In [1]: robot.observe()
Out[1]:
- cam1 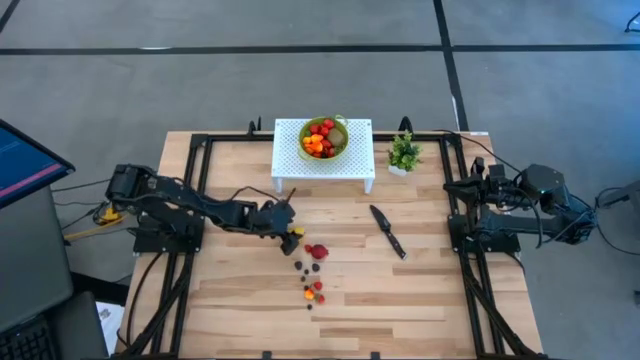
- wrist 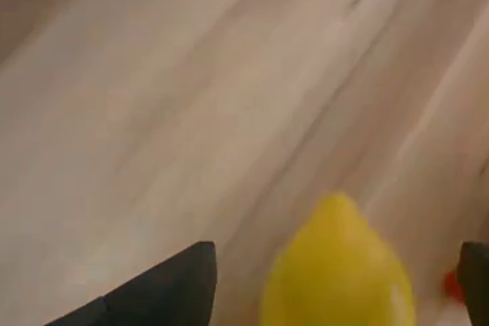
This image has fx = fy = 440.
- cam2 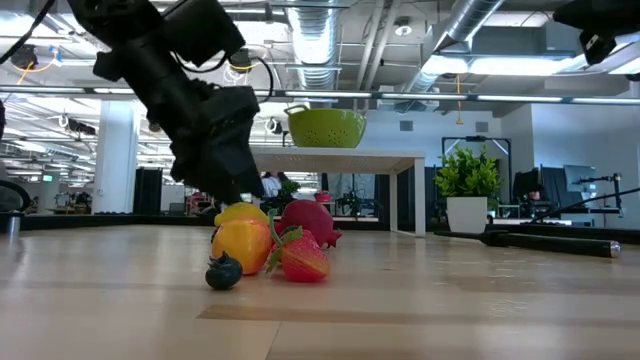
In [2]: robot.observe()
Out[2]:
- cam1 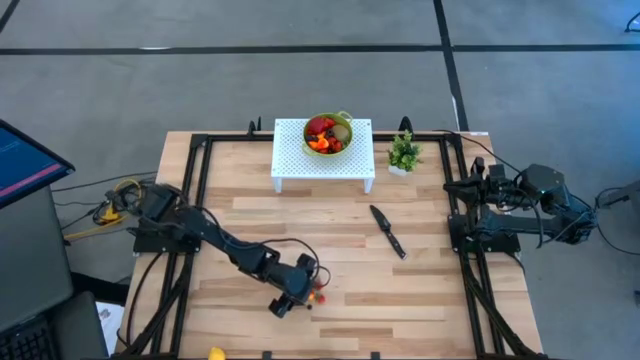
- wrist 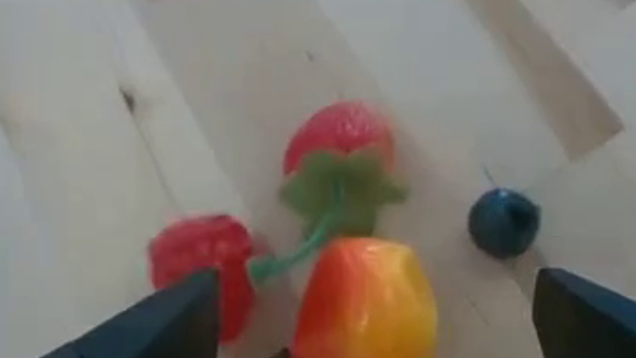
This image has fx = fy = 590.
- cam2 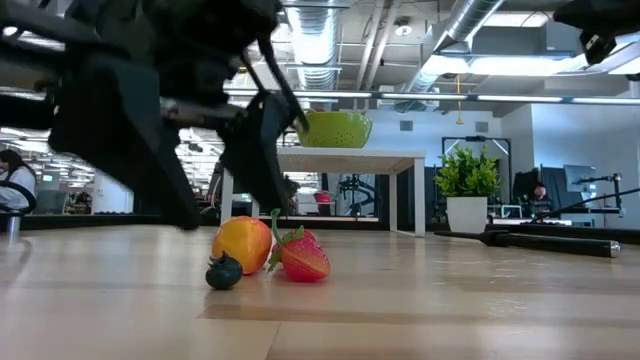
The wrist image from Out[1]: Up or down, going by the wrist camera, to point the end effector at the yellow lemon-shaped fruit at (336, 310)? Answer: down
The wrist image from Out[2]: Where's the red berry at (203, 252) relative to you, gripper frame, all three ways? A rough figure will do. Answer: left 4 centimeters, up 0 centimeters, forward 1 centimeter
